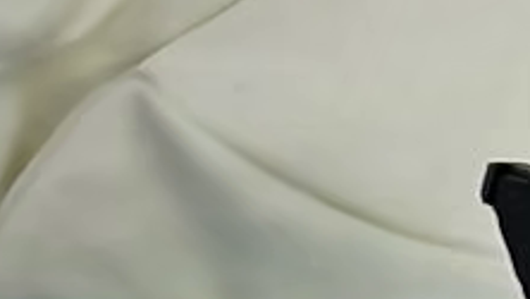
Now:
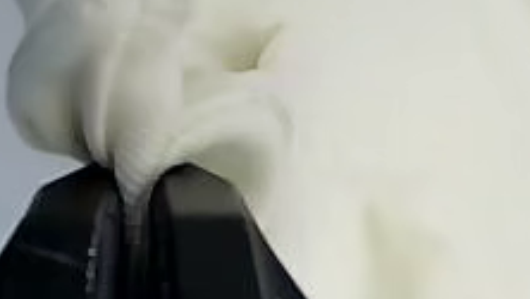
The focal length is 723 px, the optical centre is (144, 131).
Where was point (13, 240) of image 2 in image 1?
on the gripper
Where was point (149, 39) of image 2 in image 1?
moved
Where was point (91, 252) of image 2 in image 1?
on the gripper
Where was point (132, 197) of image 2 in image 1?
on the gripper
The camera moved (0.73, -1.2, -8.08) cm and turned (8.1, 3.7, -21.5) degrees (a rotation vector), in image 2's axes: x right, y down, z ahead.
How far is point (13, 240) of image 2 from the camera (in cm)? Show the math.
Same point in image 1: it moves with the camera, so can't triangulate
Estimated depth ≈ 7.3 cm
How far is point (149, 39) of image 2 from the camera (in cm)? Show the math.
Same point in image 1: it moved, so can't triangulate
Estimated depth ≈ 9.1 cm
